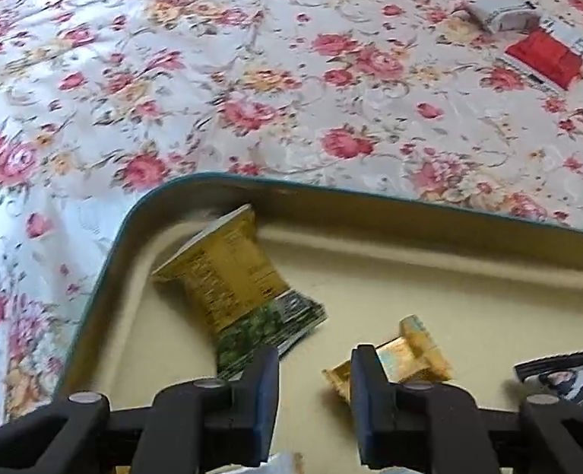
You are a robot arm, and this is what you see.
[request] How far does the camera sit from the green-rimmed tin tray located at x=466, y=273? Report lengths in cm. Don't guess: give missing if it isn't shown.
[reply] The green-rimmed tin tray located at x=466, y=273 lies at roughly 25.5 centimeters from the camera.
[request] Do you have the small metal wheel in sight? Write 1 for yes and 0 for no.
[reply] 0
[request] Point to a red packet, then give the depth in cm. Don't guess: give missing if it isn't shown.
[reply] x=543, y=56, 32.5 centimeters
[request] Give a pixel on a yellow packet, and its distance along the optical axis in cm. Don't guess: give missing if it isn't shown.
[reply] x=226, y=275, 22.8 centimeters
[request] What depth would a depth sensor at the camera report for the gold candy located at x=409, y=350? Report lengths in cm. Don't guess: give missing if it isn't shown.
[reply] In camera coordinates, the gold candy located at x=409, y=350 has a depth of 21.9 centimeters.
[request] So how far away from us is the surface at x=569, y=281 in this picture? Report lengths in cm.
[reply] The surface at x=569, y=281 has a depth from the camera of 25.3 centimeters.
